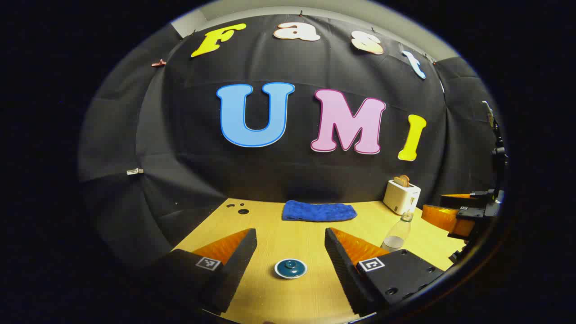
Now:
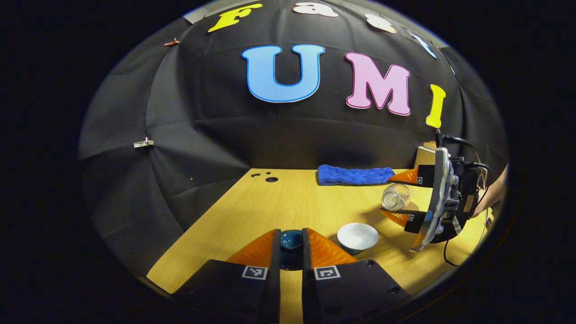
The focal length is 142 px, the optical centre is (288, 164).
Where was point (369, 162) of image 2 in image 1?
[337, 197]
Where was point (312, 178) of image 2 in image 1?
[278, 212]
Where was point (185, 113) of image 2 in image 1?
[170, 145]
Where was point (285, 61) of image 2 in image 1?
[255, 103]
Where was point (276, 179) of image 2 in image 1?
[247, 211]
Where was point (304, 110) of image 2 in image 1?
[271, 152]
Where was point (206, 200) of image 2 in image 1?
[189, 222]
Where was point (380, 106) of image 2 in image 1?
[345, 147]
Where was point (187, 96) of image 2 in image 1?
[171, 130]
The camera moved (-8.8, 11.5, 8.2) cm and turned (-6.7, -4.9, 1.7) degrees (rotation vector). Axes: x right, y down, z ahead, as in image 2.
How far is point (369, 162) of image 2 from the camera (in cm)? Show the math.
In image 1: (337, 197)
Lens distortion: too large to triangulate
Depth by eye ≈ 61.5 cm
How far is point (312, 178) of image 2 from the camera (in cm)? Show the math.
In image 1: (278, 212)
Lens distortion: too large to triangulate
Depth by eye ≈ 59.4 cm
